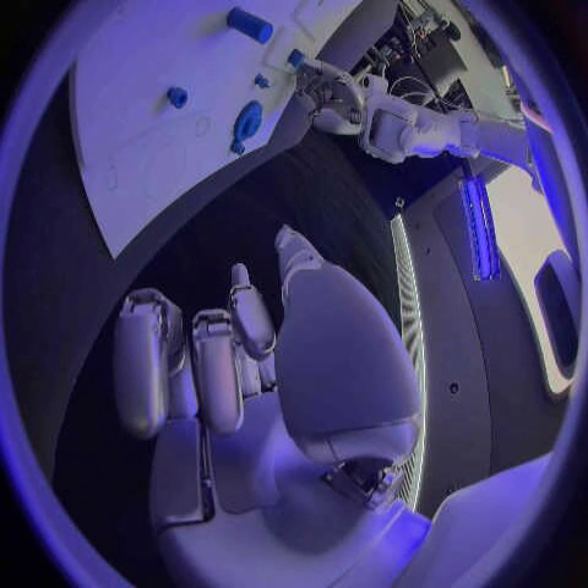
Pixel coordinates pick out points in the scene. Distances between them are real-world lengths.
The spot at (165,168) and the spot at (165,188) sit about 2.6 centimetres from each other.
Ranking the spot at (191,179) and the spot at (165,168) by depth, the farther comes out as the spot at (191,179).
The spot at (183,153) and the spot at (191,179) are 5.4 centimetres apart.
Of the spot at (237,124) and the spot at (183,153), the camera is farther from the spot at (237,124).
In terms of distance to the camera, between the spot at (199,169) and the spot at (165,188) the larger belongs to the spot at (199,169).
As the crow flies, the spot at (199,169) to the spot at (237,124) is 8.0 centimetres.
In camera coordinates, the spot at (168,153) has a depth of 12.5 centimetres.
